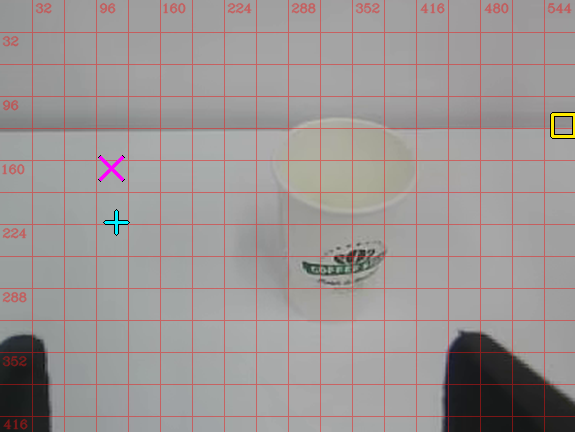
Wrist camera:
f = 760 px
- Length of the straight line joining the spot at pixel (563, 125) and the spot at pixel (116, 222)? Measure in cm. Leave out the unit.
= 43.7
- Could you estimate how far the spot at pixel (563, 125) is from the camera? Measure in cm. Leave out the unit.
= 74.7
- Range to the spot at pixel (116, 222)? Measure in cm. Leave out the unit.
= 58.7
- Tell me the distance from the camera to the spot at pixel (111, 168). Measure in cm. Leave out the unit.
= 63.5
